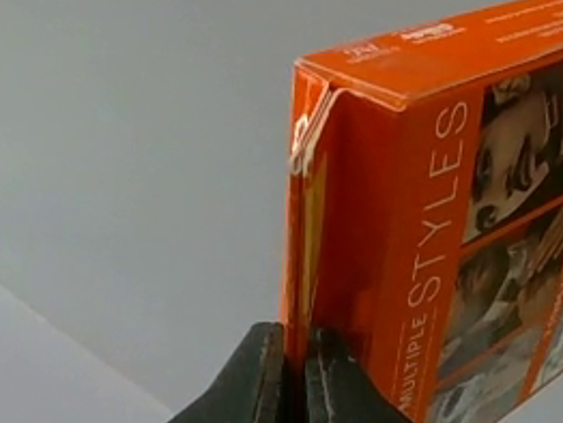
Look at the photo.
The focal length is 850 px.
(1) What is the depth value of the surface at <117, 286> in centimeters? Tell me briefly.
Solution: 92.5 centimeters or so.
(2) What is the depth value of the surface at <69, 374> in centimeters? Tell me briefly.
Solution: 102.3 centimeters or so.
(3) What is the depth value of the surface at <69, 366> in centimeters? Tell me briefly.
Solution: 102.9 centimeters or so.
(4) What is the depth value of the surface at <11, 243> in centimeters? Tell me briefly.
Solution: 96.8 centimeters or so.
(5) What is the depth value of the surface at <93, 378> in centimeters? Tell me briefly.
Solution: 103.3 centimeters or so.
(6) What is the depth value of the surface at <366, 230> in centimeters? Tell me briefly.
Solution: 12.7 centimeters or so.
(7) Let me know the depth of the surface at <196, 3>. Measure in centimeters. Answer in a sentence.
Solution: The surface at <196, 3> sits about 61.3 centimeters away.
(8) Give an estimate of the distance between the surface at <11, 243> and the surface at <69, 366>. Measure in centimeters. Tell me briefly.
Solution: approx 17.0 centimeters
